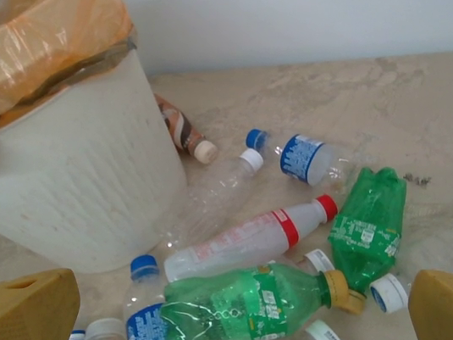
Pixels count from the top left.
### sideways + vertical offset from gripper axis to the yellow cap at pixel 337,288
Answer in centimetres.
right: 8.0; down: 14.9

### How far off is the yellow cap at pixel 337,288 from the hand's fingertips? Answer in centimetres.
21.9

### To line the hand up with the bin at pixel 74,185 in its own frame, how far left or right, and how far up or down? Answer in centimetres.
left: 15.4; down: 7.8

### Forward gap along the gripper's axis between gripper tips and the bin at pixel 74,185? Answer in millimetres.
189

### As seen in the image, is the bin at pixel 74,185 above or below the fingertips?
above

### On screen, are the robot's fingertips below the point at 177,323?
no

